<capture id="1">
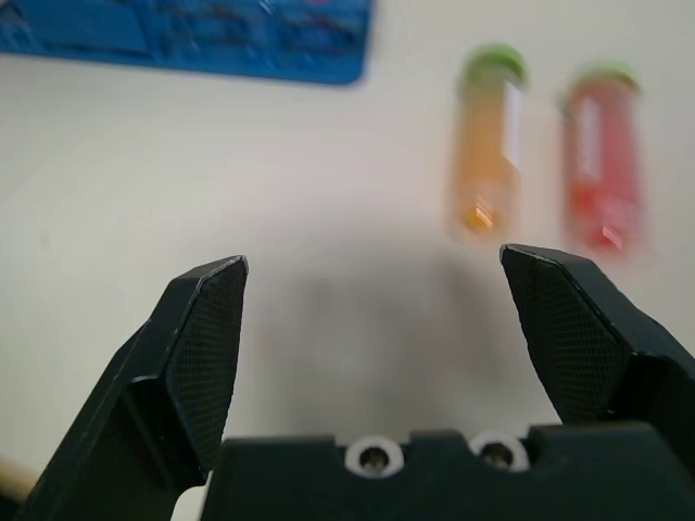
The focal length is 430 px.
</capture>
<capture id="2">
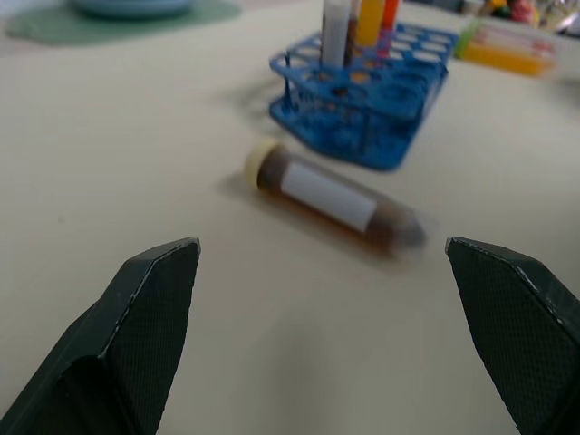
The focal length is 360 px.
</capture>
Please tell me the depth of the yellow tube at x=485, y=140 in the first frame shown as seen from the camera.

7.4 in

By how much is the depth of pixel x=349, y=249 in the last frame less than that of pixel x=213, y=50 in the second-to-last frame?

1.6 in

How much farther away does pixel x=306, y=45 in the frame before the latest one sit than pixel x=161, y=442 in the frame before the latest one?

6.8 in

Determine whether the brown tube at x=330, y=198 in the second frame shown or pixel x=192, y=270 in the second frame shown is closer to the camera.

Pixel x=192, y=270 in the second frame shown

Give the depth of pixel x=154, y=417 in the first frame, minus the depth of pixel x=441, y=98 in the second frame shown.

-12.5 in

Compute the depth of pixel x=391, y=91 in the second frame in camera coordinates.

10.9 in

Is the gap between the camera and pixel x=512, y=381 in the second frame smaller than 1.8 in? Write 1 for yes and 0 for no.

0

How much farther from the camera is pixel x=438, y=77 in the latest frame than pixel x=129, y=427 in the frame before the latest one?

10.1 in

